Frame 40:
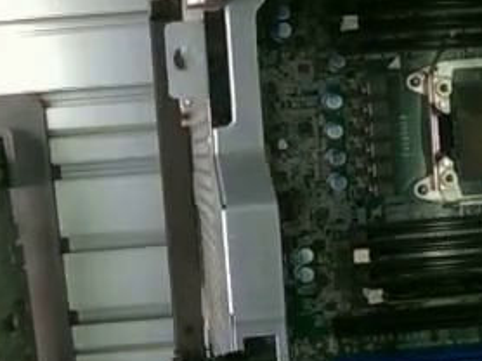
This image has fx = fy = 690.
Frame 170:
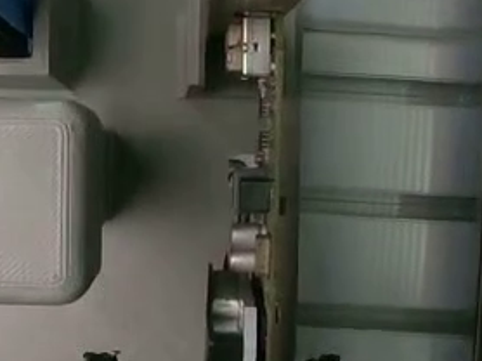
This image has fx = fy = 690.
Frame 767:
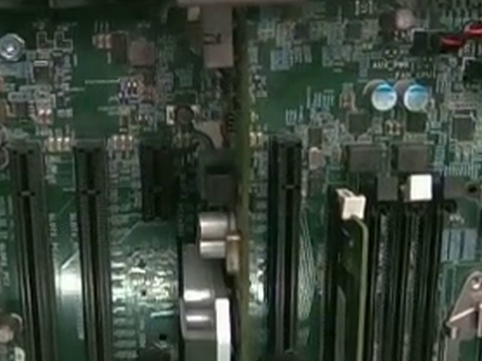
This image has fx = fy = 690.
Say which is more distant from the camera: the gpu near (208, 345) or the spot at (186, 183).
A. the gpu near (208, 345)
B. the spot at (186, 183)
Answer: B. the spot at (186, 183)
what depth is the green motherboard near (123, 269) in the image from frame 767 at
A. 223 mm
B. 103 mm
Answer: A. 223 mm
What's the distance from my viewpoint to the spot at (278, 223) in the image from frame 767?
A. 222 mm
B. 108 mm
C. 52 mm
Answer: A. 222 mm
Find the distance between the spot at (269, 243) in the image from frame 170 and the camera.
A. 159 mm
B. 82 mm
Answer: A. 159 mm
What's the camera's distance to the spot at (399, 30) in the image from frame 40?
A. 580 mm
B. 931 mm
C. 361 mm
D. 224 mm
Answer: C. 361 mm
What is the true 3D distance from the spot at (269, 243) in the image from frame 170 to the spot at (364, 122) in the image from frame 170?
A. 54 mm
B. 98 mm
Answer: B. 98 mm
